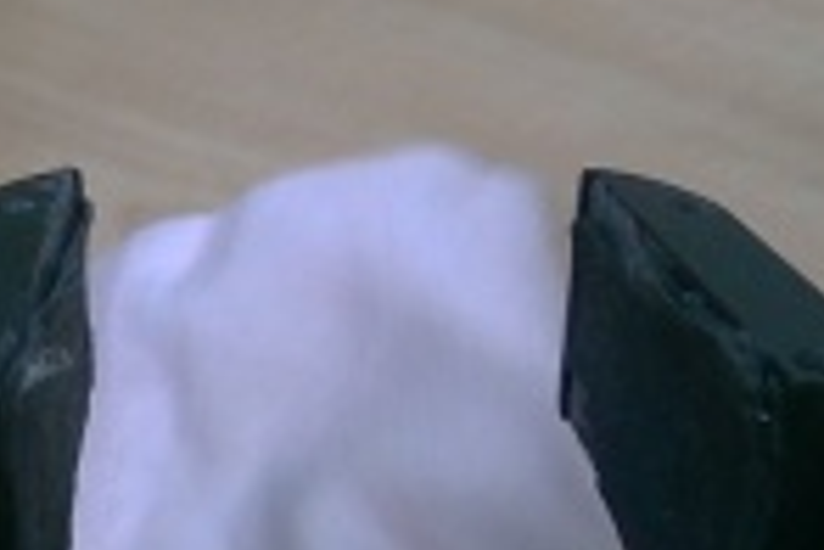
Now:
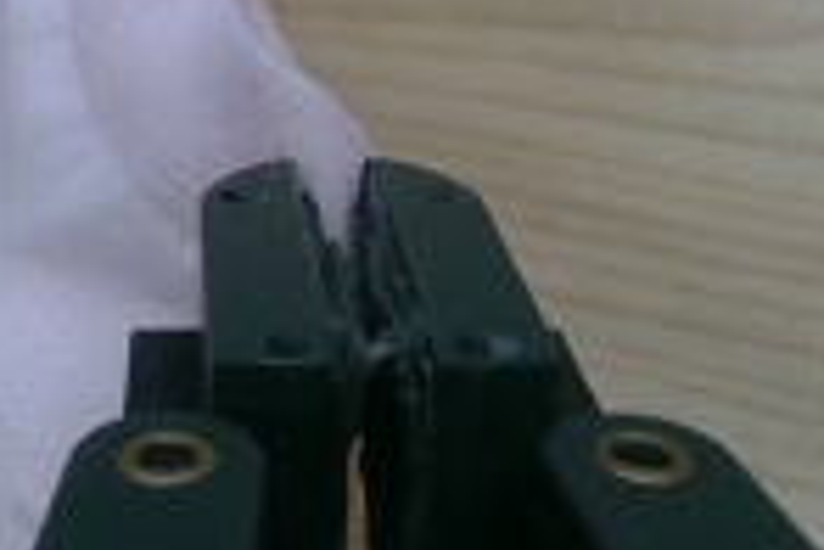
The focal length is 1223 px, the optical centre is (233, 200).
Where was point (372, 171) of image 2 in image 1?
on the gripper
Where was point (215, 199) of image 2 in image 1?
on the gripper
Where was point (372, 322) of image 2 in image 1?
on the gripper
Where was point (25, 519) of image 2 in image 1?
out of view
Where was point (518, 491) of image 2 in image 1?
on the gripper
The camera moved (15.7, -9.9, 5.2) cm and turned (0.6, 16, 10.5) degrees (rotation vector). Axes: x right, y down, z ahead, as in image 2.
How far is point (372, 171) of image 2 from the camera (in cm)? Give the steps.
Match in image 1: it moves with the camera, so can't triangulate
Estimated depth ~ 9.9 cm
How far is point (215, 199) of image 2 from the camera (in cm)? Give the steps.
Match in image 1: it moves with the camera, so can't triangulate
Estimated depth ~ 9.6 cm
